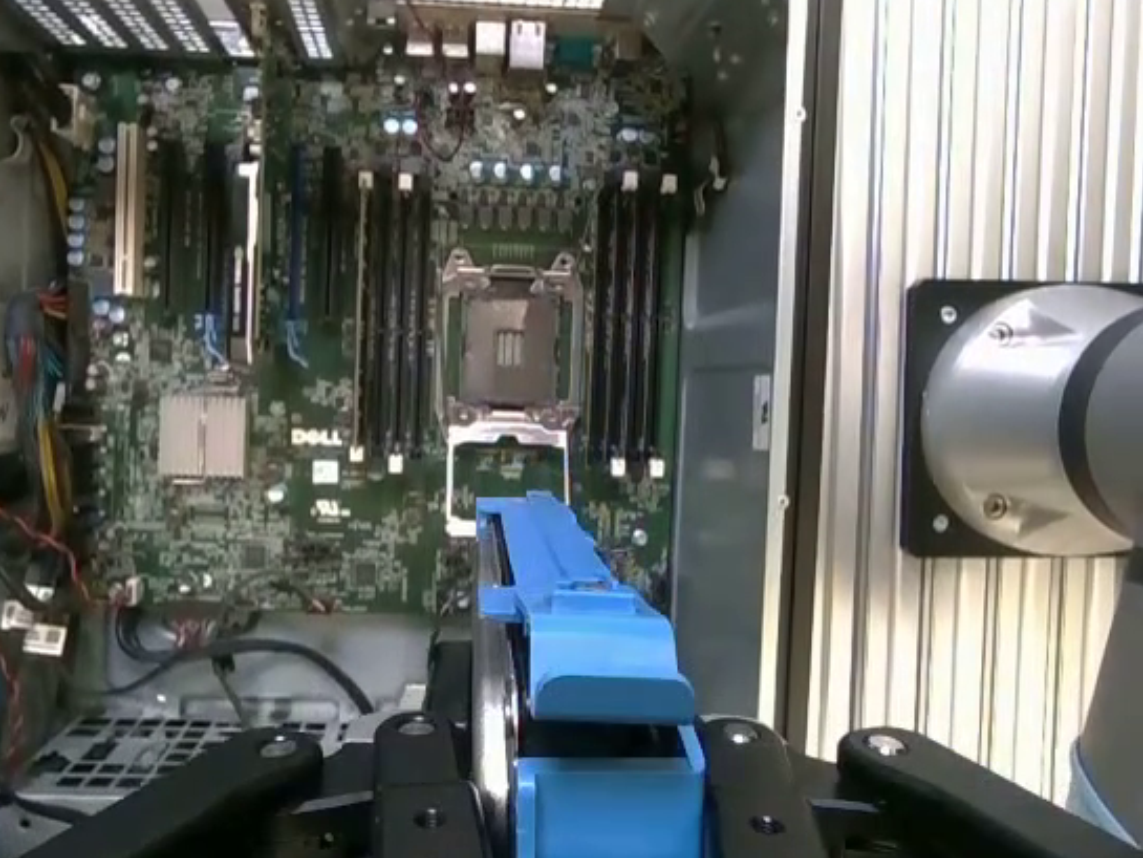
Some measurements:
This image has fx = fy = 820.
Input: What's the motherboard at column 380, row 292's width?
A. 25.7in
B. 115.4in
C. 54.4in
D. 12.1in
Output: D
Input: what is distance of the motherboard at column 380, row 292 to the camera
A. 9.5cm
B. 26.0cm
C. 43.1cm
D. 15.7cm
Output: C
